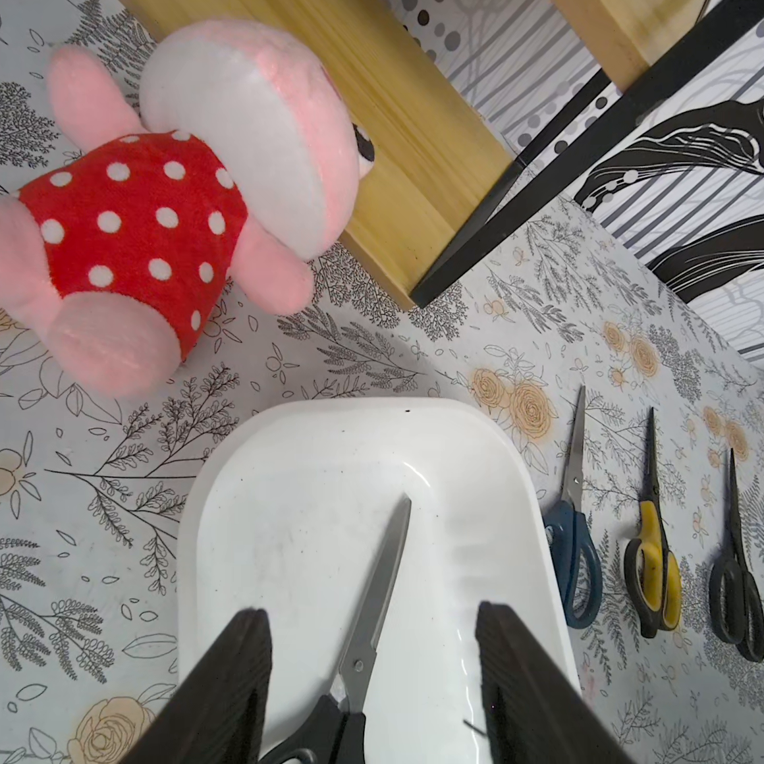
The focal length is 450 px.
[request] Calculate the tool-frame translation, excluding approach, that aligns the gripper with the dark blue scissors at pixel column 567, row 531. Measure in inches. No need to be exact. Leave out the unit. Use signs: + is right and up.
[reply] +5, -5
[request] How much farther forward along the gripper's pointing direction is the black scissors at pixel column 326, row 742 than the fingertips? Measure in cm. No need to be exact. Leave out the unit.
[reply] 4
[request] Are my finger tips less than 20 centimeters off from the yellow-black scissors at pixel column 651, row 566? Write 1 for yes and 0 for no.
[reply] 0
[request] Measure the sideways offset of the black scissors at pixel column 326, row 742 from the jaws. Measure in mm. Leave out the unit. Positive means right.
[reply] -18
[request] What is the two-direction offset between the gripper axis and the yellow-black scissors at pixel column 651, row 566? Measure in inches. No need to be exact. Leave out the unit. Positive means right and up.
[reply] +8, -7
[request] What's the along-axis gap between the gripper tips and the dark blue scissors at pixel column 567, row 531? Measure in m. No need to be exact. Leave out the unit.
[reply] 0.15
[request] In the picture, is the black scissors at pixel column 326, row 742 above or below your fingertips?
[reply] below
